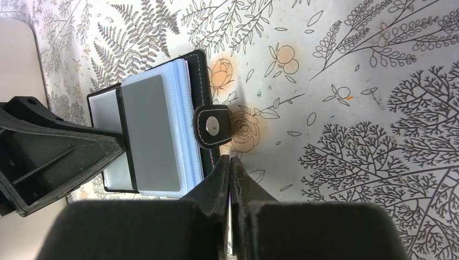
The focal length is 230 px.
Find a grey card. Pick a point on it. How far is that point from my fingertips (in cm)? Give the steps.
Where the fingertips would meet: pixel (230, 161), depth ~ 14.9 cm
Grey card: pixel (144, 104), depth ~ 18.2 cm
Forward = object depth - fingertip depth = 18.2 - 14.9 = 3.3 cm
Right of the fingertips ~ -6.7 cm
Down from the fingertips ~ -4.0 cm
Distance = sqrt(forward**2 + right**2 + down**2) = sqrt(3.3**2 + (-6.7)**2 + (-4.0)**2) = 8.5 cm
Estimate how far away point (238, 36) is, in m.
0.143
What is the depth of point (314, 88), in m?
0.120
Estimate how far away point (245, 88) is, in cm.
14.3
